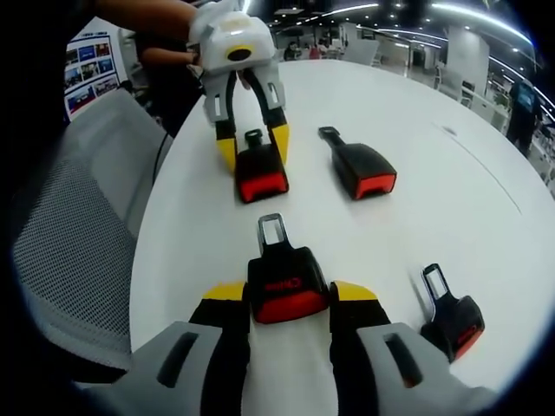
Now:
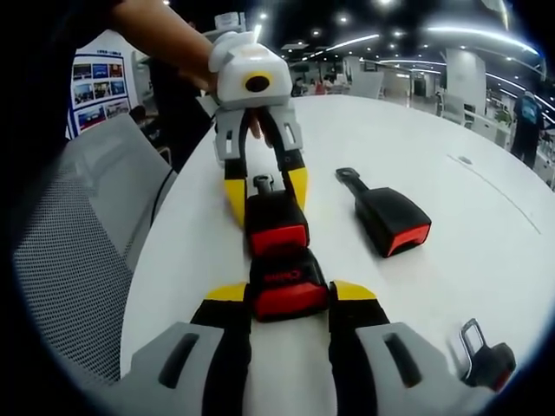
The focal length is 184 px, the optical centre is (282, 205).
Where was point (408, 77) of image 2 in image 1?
[408, 47]
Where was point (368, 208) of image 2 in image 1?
[342, 159]
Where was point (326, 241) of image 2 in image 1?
[305, 189]
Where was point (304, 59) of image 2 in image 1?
[299, 23]
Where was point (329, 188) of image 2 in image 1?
[312, 144]
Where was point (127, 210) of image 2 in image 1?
[128, 175]
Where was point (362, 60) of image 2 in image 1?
[359, 27]
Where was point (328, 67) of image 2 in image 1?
[323, 32]
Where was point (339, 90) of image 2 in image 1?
[334, 55]
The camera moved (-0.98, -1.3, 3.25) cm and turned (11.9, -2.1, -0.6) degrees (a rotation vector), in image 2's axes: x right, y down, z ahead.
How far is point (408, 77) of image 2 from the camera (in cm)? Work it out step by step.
Match in image 1: (408, 47)
Lens distortion: too large to triangulate
Estimated depth ≈ 341.9 cm
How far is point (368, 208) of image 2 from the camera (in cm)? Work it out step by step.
Match in image 1: (342, 159)
Lens distortion: too large to triangulate
Estimated depth ≈ 16.1 cm
